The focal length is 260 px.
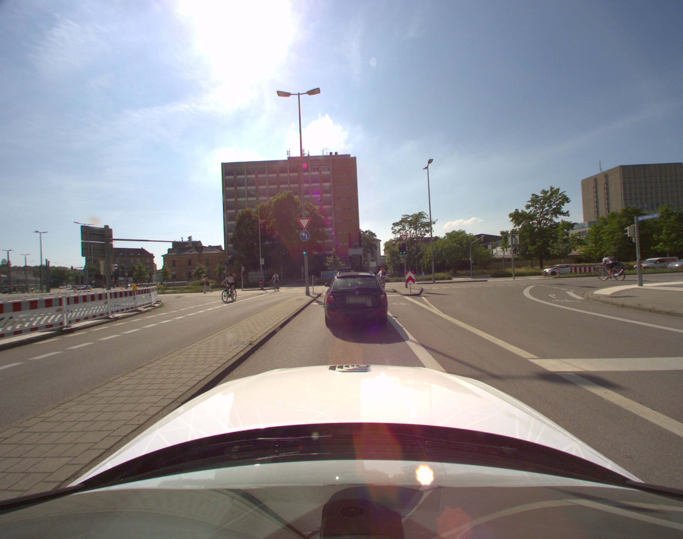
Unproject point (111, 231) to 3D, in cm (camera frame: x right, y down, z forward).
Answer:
(-1945, -300, 2113)

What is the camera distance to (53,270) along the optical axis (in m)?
55.9

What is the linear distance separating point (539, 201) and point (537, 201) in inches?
70.6

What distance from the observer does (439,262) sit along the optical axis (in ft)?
169

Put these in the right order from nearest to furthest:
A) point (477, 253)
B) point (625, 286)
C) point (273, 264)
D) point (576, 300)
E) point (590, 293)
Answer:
point (576, 300) < point (590, 293) < point (625, 286) < point (477, 253) < point (273, 264)

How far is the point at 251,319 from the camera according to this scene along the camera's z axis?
760 cm

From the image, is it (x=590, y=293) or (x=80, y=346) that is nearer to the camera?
(x=80, y=346)

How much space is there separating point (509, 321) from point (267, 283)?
45.0m

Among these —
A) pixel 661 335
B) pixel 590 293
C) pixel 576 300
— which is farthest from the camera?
pixel 590 293

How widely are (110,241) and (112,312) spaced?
15.1 m

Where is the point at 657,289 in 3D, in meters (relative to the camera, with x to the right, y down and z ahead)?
(14.02, 0.94, 11.51)

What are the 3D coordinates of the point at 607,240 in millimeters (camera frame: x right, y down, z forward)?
(52209, -5412, 51028)

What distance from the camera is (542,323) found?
22.3ft

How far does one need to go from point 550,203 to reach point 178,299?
2261 inches

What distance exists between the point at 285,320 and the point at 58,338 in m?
6.49

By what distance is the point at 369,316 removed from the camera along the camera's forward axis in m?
6.36

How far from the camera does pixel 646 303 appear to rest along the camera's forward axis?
8.55 meters

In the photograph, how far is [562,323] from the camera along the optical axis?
22.2 feet

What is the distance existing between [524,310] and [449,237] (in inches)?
1575

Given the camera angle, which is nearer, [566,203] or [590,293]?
[590,293]

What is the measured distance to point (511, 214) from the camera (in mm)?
48801

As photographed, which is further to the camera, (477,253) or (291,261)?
(291,261)

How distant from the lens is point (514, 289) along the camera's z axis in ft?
50.0
